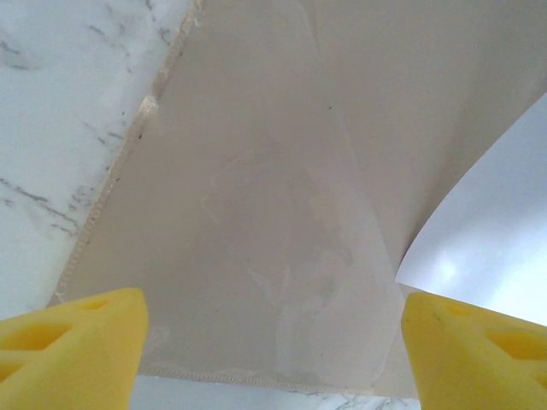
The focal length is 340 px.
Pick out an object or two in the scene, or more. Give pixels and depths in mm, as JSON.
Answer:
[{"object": "files", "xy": [496, 248], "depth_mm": 258}]

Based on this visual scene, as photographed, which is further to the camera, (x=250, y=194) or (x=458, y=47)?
(x=458, y=47)

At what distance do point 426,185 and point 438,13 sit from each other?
0.313 feet

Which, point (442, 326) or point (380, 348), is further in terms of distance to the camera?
point (380, 348)

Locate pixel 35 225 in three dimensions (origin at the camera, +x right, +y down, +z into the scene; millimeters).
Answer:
(-76, 7, 106)

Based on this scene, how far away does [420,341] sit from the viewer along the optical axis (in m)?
0.084

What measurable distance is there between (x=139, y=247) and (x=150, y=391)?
0.062m

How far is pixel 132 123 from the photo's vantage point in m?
0.114

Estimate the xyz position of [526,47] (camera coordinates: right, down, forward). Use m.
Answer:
(0.176, -0.108, 0.230)

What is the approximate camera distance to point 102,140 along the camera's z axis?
111mm

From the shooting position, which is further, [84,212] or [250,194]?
[250,194]

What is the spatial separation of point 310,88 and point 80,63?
89 mm

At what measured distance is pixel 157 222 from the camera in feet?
0.410

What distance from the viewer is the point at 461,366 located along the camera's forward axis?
0.066 metres

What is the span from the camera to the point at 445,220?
218 mm

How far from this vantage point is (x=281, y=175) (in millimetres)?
149

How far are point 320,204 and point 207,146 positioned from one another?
0.063 metres

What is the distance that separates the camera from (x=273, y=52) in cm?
13.6
